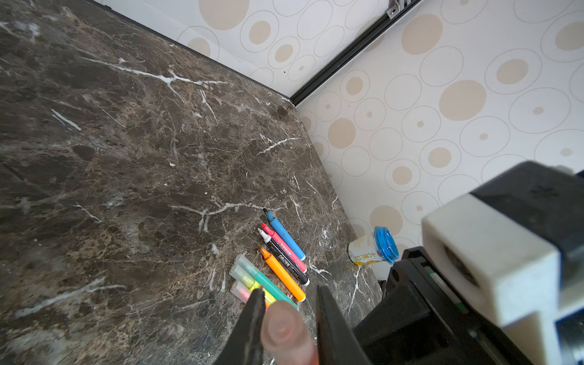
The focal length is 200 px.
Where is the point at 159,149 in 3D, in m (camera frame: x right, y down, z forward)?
(-0.172, -0.041, 0.271)

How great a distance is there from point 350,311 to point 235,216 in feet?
1.141

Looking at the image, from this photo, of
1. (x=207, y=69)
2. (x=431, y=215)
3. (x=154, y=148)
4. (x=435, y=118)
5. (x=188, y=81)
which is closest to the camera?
(x=431, y=215)

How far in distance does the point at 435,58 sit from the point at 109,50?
2.541 ft

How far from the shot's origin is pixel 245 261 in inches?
11.26

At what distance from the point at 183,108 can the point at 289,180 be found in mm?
265

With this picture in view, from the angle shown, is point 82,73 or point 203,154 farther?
point 203,154

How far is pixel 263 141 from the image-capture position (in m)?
0.488

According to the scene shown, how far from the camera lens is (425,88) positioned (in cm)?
62.6

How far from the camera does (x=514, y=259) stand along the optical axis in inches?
2.40

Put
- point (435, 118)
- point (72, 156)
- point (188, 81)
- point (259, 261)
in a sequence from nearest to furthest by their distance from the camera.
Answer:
point (72, 156) → point (259, 261) → point (188, 81) → point (435, 118)

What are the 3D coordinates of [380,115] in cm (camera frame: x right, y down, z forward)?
(31.1, -21.4, 69.4)

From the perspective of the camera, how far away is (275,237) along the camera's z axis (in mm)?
358

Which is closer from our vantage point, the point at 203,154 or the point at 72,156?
the point at 72,156

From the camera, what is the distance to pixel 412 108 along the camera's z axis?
2.120ft

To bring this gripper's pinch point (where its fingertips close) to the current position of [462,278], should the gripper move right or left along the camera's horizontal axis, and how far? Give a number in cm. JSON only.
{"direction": "right", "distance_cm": 6.4}

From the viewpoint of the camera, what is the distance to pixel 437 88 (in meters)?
0.611

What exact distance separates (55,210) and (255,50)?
52.5cm

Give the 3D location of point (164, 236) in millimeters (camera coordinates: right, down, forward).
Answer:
(-141, 57, 231)

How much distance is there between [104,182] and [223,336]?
0.666ft

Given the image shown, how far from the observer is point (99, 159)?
8.42 inches

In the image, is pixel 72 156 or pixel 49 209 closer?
pixel 49 209

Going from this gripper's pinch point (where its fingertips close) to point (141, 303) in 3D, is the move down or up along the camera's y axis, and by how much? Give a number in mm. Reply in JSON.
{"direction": "down", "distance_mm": 56}

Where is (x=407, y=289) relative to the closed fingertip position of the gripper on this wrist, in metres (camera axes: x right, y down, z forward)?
(0.073, 0.012, 0.032)

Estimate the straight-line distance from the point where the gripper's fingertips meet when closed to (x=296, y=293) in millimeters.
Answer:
279

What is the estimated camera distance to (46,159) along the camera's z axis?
183mm

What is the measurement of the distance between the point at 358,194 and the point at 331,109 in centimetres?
31.8
